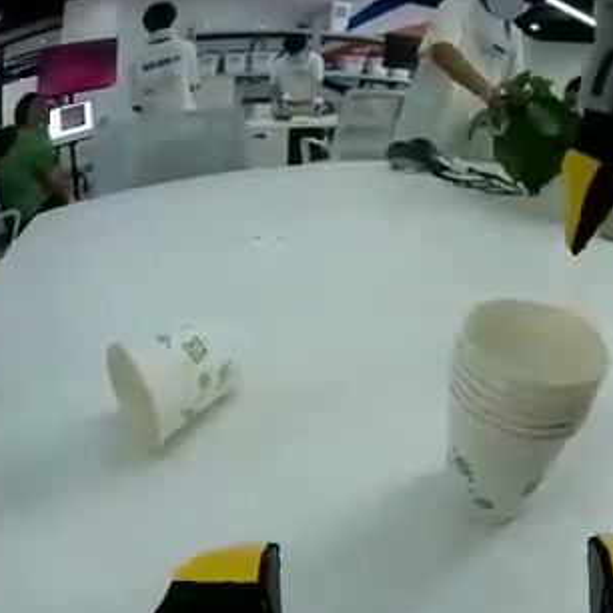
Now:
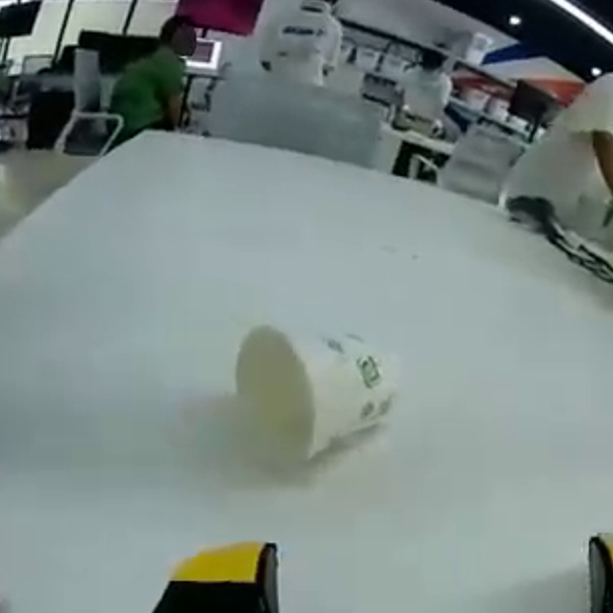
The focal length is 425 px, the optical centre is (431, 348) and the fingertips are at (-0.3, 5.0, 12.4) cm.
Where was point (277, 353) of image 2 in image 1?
[123, 361]
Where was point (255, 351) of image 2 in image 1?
[114, 367]
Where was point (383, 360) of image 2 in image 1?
[215, 336]
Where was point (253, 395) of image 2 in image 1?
[128, 403]
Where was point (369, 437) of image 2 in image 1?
[224, 405]
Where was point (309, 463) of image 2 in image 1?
[168, 443]
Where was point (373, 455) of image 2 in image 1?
[228, 420]
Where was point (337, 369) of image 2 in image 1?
[165, 358]
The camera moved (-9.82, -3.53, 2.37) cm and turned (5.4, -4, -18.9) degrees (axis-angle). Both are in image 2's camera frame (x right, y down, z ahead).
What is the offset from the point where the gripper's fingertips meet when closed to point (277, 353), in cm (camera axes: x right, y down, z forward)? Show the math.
Match in image 1: (123, 361)
Lens distortion: too large to triangulate
Estimated depth ~ 21.1 cm
Right of the camera ~ -8.0 cm
Down from the camera ~ 0.2 cm
Offset = (right, down, depth) - fingertips = (-8.0, 0.2, 21.1) - (-0.3, 5.0, 12.4) = (-7.7, -4.8, 8.7) cm
Would closing now pinch that exact spot? no
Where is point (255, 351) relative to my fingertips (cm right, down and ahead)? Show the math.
Match in image 1: (114, 367)
Lens distortion: too large to triangulate
Estimated depth ~ 22.3 cm
Right of the camera ~ -9.8 cm
Down from the camera ~ 0.2 cm
Offset = (right, down, depth) - fingertips = (-9.8, 0.2, 22.3) - (-0.3, 5.0, 12.4) = (-9.5, -4.8, 9.9) cm
Would closing now pinch that exact spot? no
